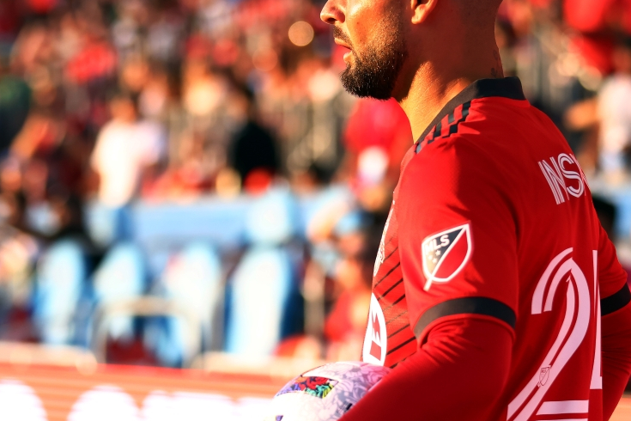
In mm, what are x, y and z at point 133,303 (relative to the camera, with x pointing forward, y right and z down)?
(13588, -1039, 532)

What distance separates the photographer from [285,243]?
635 inches

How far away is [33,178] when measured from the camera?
908 inches

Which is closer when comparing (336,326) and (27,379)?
(27,379)

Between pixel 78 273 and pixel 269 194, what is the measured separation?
158 cm

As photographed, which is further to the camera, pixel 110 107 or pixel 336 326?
pixel 110 107

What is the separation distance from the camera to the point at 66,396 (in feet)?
35.5

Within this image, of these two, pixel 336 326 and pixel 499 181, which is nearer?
pixel 499 181

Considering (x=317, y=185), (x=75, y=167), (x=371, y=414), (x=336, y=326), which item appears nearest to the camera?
(x=371, y=414)

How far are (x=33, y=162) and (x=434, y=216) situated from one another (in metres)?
20.1

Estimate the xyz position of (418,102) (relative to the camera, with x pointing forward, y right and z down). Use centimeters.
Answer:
(455, 20, -21)

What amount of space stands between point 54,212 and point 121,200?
2.03 m

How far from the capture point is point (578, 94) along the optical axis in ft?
61.9

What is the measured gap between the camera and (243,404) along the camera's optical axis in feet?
31.7

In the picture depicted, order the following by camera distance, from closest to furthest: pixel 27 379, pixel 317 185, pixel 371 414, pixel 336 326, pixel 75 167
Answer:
1. pixel 371 414
2. pixel 27 379
3. pixel 336 326
4. pixel 317 185
5. pixel 75 167

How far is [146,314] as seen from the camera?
621 inches

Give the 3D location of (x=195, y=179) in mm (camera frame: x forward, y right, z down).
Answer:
(21154, -1070, -272)

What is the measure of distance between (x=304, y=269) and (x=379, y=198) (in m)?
1.19

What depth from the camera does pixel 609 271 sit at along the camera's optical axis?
5101 millimetres

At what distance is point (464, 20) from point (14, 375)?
709 centimetres

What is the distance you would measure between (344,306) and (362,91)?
9364 millimetres

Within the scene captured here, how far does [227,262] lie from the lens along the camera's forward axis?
1688cm

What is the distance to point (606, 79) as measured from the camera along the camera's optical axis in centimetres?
1780
